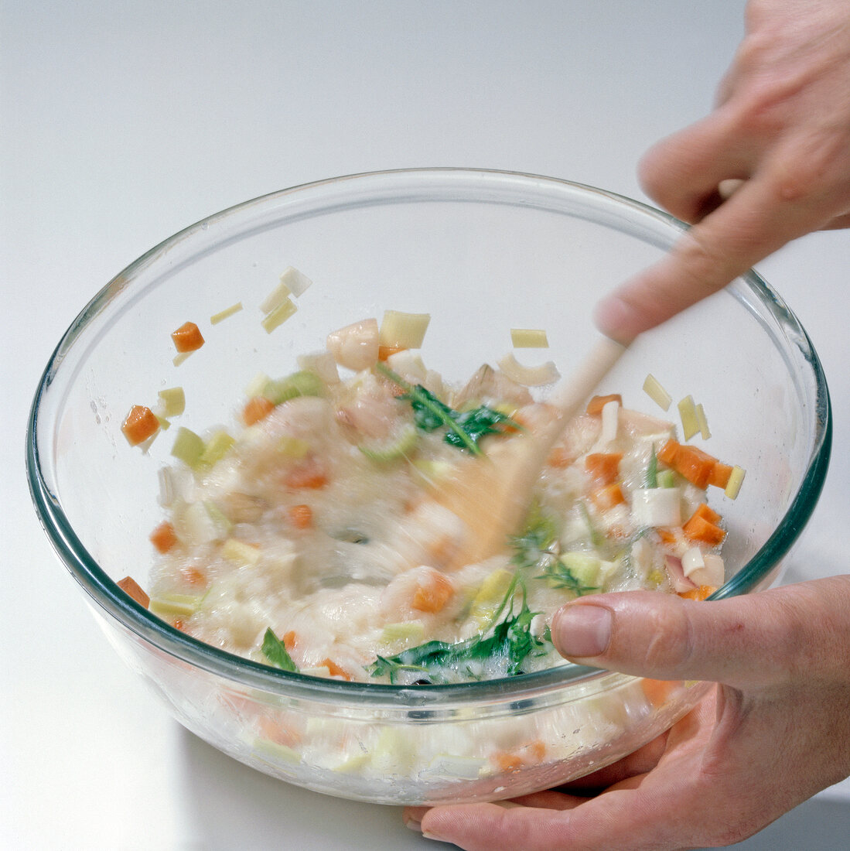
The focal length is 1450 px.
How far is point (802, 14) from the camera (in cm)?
36.1
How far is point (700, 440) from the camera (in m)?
0.469
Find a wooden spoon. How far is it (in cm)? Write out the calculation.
Position in the image: (517, 465)
Endpoints: (447, 565), (613, 340)
Span in pixels = sqrt((613 - 447)^2 + (565 - 340)^2) = 280 px
Real span ≈ 8.5 cm
Distance = focal length * real span / span in pixels = 1450 * 8.5 / 280 = 44.0 cm
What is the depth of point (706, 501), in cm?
45.5
